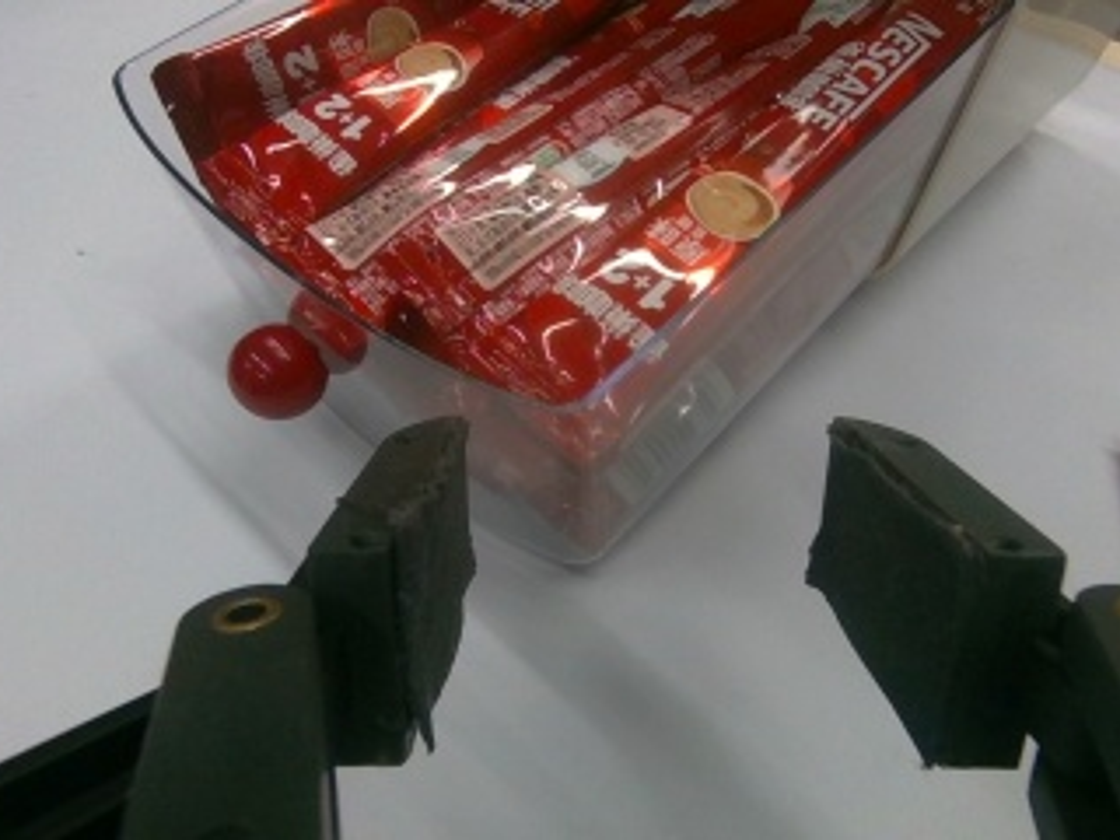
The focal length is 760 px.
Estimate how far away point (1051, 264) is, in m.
0.23
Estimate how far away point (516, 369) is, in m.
0.12
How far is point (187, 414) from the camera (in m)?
0.17
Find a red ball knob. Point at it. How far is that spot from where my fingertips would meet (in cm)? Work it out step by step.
Where the fingertips would meet: pixel (636, 464), depth ~ 11.2 cm
Red ball knob: pixel (274, 365), depth ~ 13.1 cm
Ahead = object depth - fingertip depth = 13.1 - 11.2 = 1.9 cm
Right of the fingertips ~ -6.1 cm
Down from the fingertips ~ -1.6 cm
Straight-line distance = sqrt(ahead**2 + right**2 + down**2) = sqrt(1.9**2 + (-6.1)**2 + (-1.6)**2) = 6.6 cm
